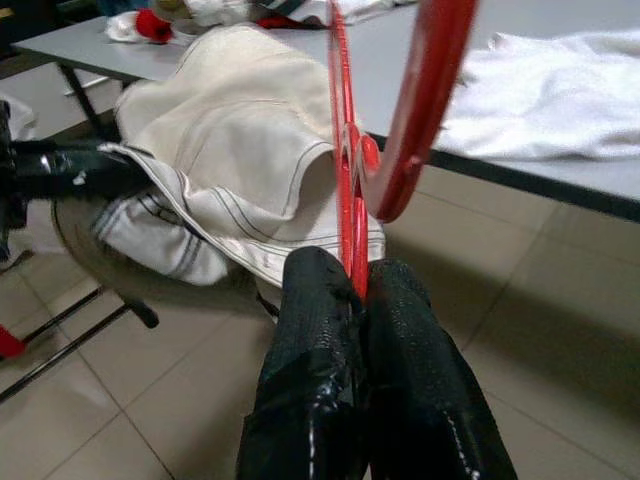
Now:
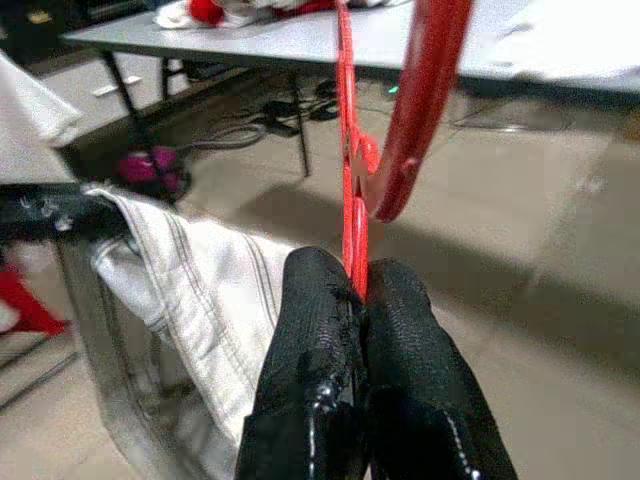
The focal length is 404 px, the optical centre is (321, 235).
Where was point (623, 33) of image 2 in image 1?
[568, 91]
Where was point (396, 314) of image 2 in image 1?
on the gripper
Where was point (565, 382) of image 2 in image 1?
[532, 403]
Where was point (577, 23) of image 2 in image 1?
[525, 72]
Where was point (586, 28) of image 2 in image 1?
[533, 81]
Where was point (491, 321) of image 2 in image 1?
[462, 338]
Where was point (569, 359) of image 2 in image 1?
[537, 379]
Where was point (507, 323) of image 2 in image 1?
[477, 340]
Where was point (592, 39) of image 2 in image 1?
[536, 97]
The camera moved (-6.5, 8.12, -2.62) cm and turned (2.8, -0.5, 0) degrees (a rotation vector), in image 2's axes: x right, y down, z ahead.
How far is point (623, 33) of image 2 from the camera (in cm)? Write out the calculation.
In image 1: (568, 91)
Lens distortion: small
Without the rotation = (568, 91) rotated by (-2.8, 0.5, 0) degrees = (569, 112)
Parallax in y = 112 - 33 = 79 px
Pixels from centre = 112 - 235 = -123 px
Depth = (focal length * move down - pixels from centre * move ahead) / parallax = (404 * 8.12 - (-123) * (-2.62)) / 79 = (3280.48 - 322.26) / 79 = 2958.22 / 79 = 37.4 cm
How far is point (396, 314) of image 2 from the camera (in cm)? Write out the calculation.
In image 1: it moves with the camera, so can't triangulate
Depth ≈ 6.9 cm
